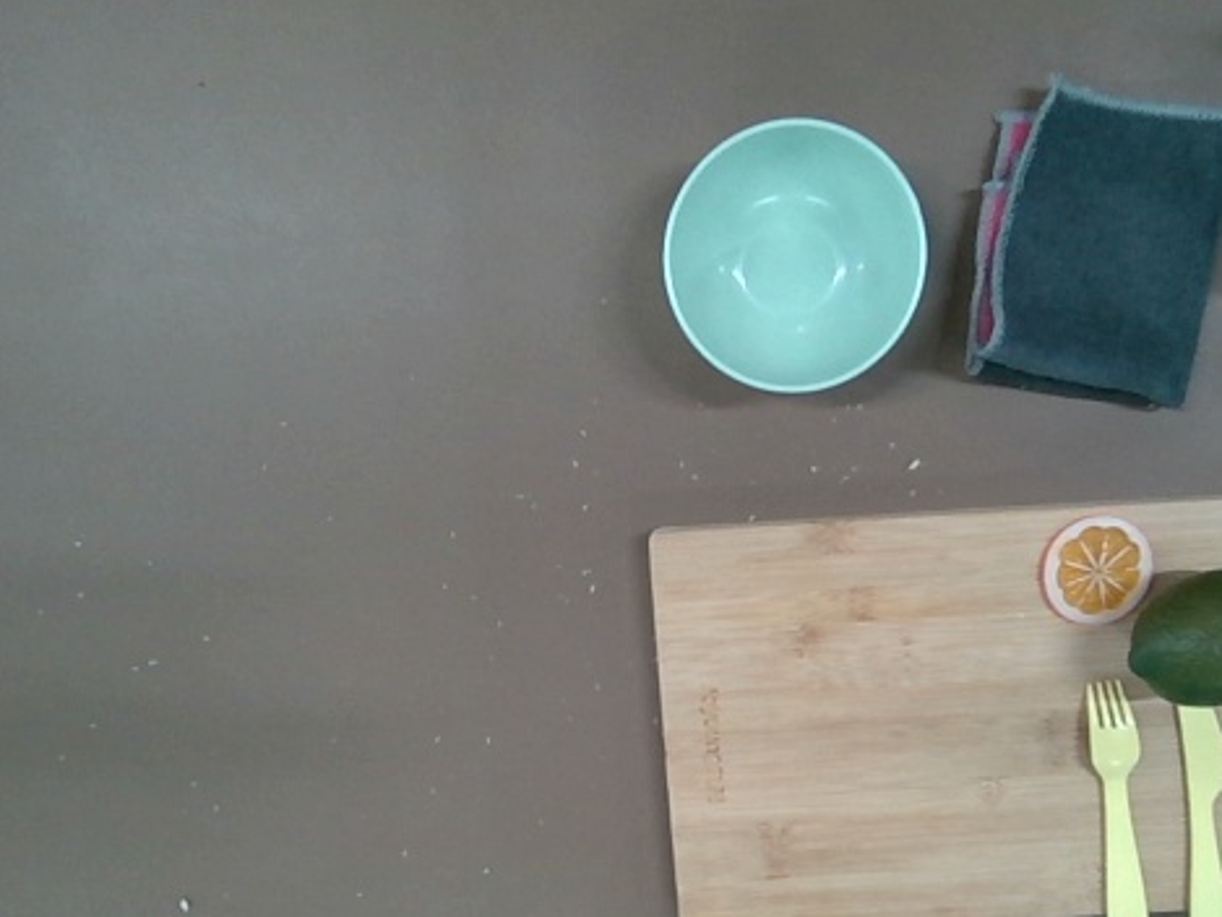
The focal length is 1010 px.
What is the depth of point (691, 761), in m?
0.560
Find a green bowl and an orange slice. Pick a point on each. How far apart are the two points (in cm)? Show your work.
Green bowl: pixel (798, 243), depth ≈ 49.4 cm
Orange slice: pixel (1098, 561), depth ≈ 52.1 cm
Gap across the image ≈ 22.2 cm
Depth gap = 52.1 - 49.4 = 2.7 cm
Distance = √(gap across the image² + depth gap²) = √(22.2² + 2.7²) = 22.4 cm
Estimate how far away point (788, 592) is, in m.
0.535
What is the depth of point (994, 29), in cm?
48.3
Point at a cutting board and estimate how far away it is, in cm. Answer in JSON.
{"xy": [874, 678], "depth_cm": 54.5}
